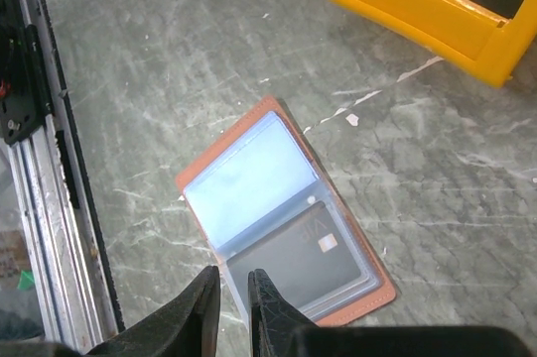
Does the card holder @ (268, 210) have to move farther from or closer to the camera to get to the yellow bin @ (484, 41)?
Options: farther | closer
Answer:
closer
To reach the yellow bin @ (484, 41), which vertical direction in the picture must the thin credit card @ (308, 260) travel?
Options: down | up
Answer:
up
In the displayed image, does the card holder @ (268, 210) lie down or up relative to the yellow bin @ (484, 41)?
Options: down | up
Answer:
down
